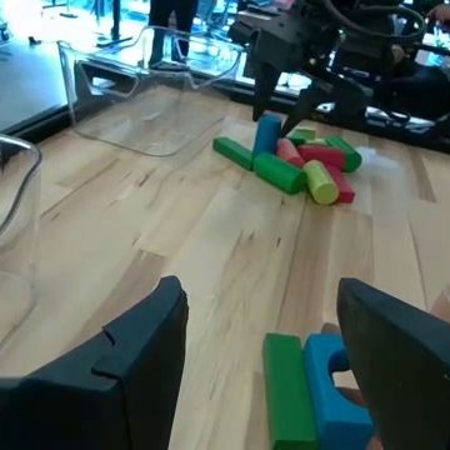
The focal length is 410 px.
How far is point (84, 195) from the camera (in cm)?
41.0
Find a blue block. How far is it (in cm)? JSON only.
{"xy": [344, 429], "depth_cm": 21.8}
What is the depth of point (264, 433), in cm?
23.4
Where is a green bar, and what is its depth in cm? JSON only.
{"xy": [291, 425], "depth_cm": 22.5}
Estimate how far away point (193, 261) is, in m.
0.351
